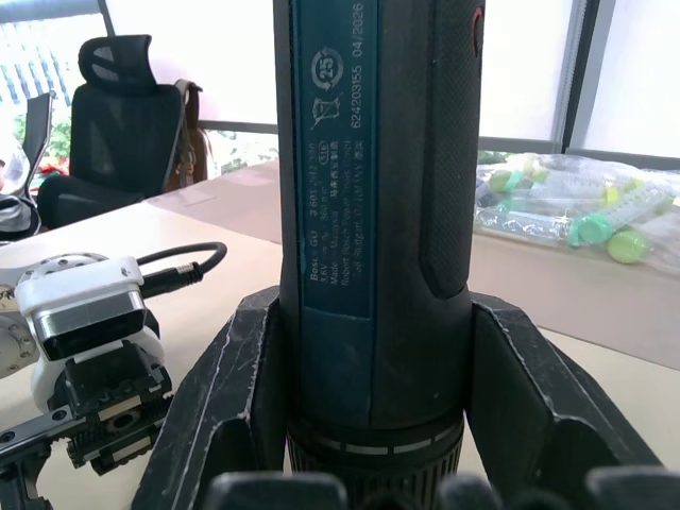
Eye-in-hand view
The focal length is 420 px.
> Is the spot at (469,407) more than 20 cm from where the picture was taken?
No
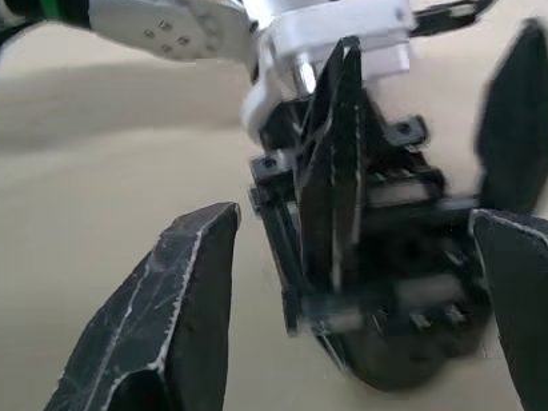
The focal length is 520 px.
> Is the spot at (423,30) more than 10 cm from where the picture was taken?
Yes
